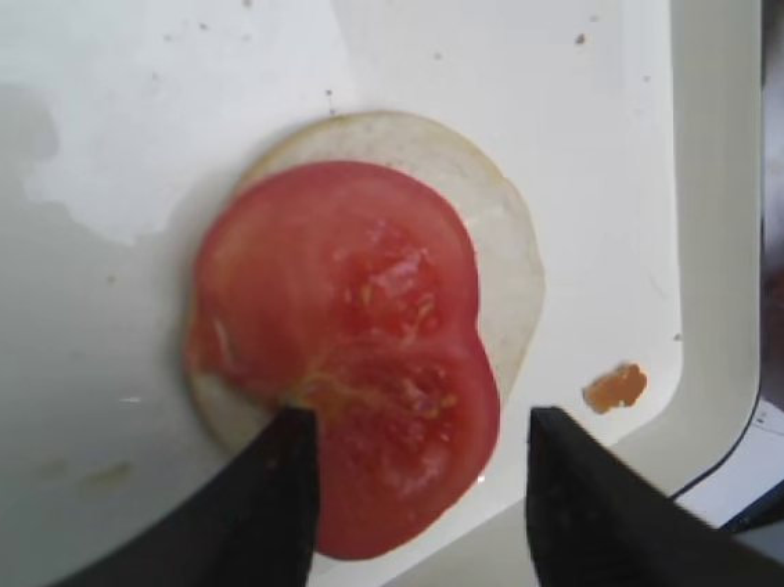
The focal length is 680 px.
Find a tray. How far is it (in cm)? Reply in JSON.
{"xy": [123, 114], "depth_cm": 13.2}
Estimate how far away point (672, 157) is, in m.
0.219
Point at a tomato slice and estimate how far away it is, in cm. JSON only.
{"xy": [337, 290], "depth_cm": 13.8}
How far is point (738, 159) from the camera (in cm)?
20.9
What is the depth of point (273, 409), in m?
0.146
